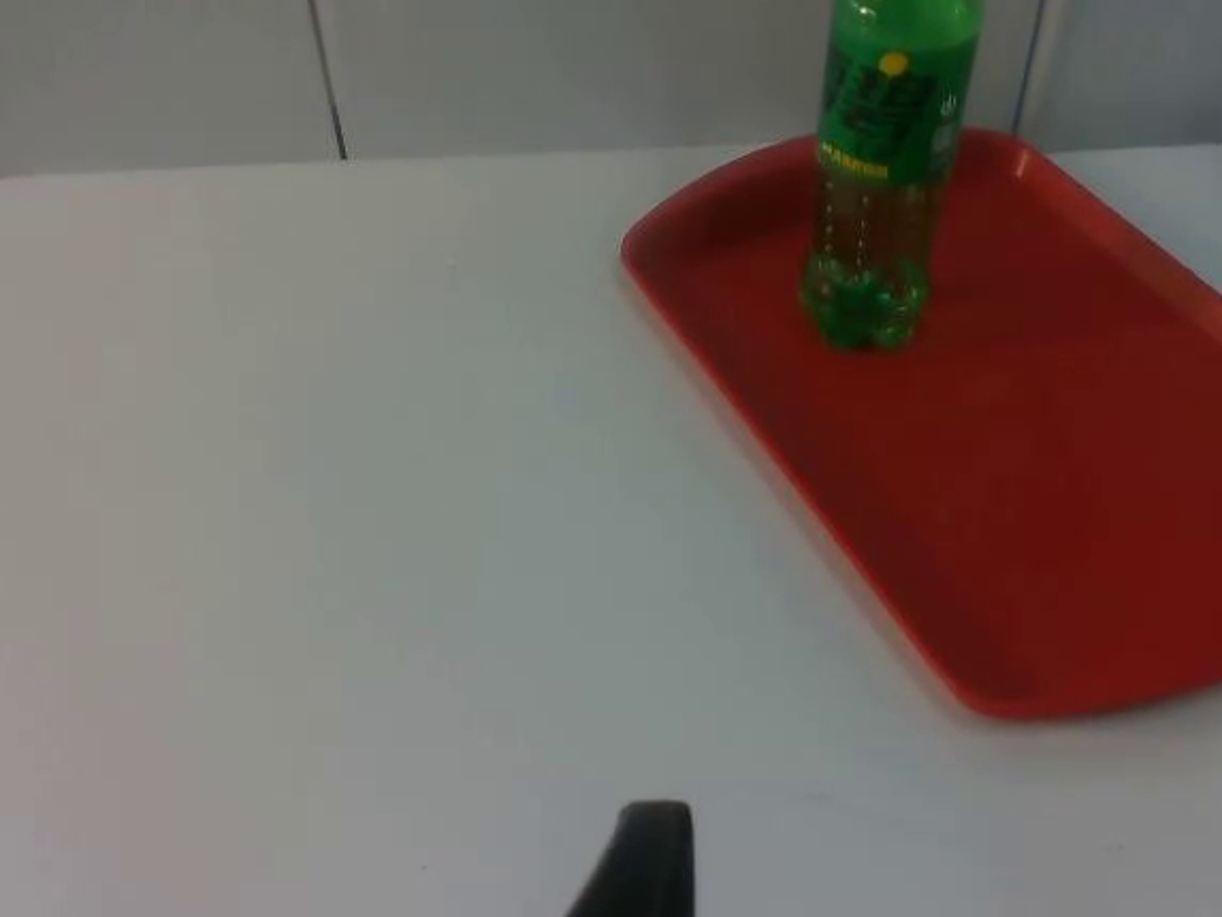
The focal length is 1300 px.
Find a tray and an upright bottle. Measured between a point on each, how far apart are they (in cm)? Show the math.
Tray: pixel (1110, 487), depth ≈ 57.4 cm
Upright bottle: pixel (886, 169), depth ≈ 56.0 cm
Gap across the image ≈ 16.8 cm
Depth gap = 57.4 - 56.0 = 1.4 cm
Straight-line distance = √(gap across the image² + depth gap²) = √(16.8² + 1.4²) = 16.9 cm
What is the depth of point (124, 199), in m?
0.713
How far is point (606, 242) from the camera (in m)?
0.698
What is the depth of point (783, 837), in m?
0.454
